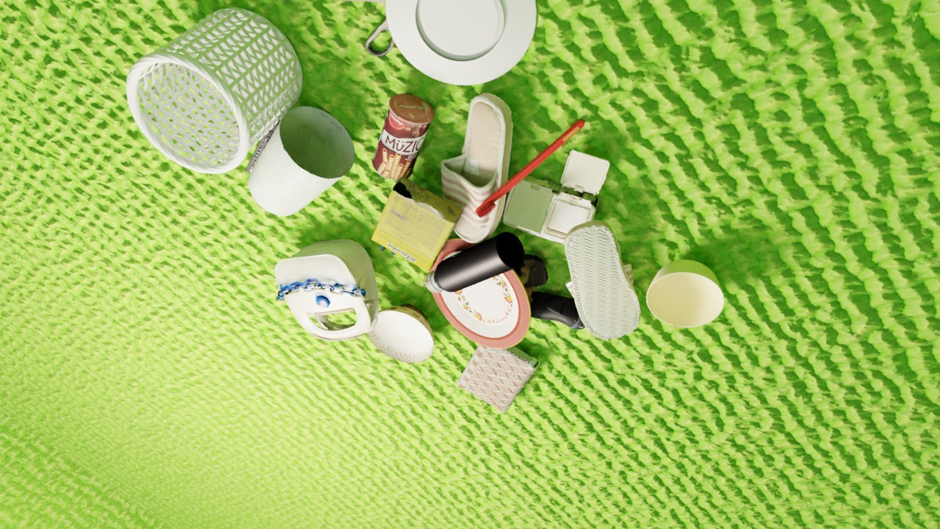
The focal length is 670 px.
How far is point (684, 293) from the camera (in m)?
1.062
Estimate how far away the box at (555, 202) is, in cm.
104.8
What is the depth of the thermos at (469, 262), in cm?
116.1
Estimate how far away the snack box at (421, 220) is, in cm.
113.9
